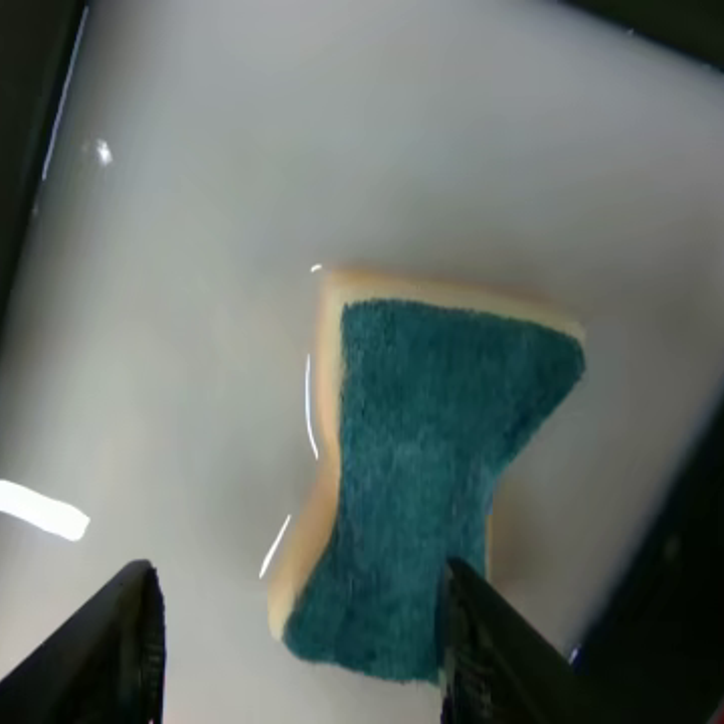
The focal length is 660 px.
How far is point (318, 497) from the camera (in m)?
0.169
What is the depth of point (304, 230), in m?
0.149
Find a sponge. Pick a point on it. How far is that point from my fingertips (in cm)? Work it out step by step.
Where the fingertips would meet: at (293, 595), depth ≈ 9.5 cm
Sponge: at (449, 363), depth ≈ 12.9 cm
Forward = object depth - fingertip depth = 12.9 - 9.5 = 3.4 cm
Right of the fingertips ≈ 3.0 cm
Down from the fingertips ≈ -3.4 cm
Total distance = sqrt(forward^2 + right^2 + down^2) = sqrt(3.4^2 + 3.0^2 + (-3.4)^2) = 5.7 cm
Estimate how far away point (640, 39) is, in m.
0.137
